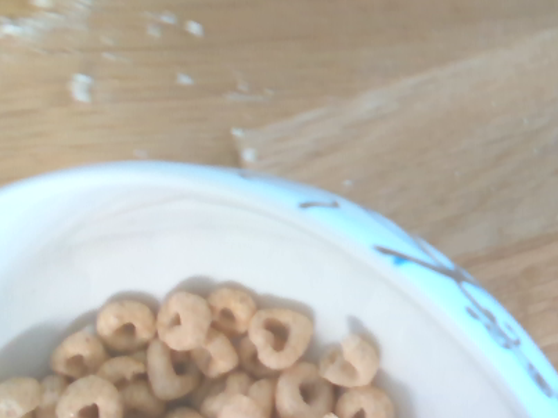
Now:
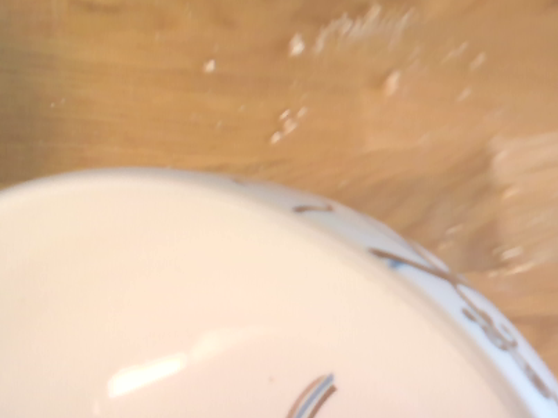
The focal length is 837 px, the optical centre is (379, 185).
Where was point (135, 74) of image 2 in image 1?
out of view
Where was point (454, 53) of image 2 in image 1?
[160, 25]
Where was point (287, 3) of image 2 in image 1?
out of view
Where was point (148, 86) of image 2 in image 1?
out of view
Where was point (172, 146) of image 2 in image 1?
out of view
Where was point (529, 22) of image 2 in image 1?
out of view
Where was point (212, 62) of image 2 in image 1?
out of view
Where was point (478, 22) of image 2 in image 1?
out of view
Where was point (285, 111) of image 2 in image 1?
out of view
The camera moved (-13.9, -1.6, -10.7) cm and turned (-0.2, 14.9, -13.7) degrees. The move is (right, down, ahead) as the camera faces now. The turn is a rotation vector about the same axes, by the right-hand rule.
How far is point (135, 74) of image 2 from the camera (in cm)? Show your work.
Same point in image 1: out of view, so can't triangulate
Estimated depth ≈ 30.3 cm
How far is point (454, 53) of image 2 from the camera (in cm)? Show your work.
Same point in image 1: (160, 25)
Lens distortion: small
With the camera's turn undone = (160, 25) rotated by (0.2, -14.9, 13.7) degrees = (-42, -75)
Shift in x = -42 - 454 = -496 px
Pixels from centre = -42 - 379 = -421 px
Depth = (focal length × move right - pixels from centre × move ahead) / shift = (837 × (-13.9) - (-421) × (-10.7)) / (-496) = (-11634.3 - 4504.7) / (-496) = -16139 / (-496) = 32.5 cm
